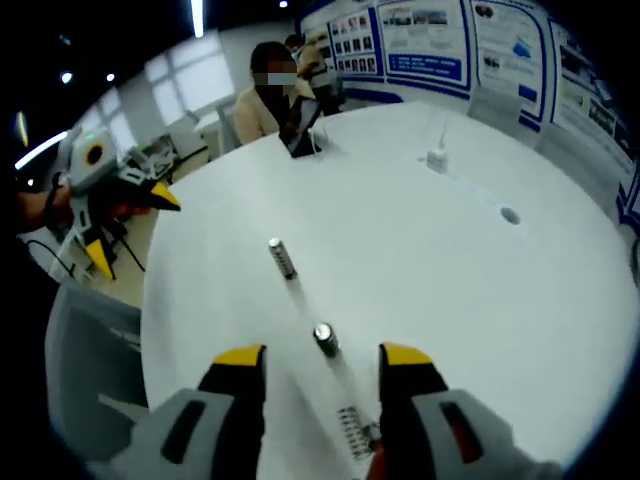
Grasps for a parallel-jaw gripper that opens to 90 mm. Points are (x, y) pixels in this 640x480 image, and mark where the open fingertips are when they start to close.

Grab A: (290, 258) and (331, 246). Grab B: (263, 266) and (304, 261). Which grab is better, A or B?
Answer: B

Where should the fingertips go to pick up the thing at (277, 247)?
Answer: [[278, 282], [288, 244]]

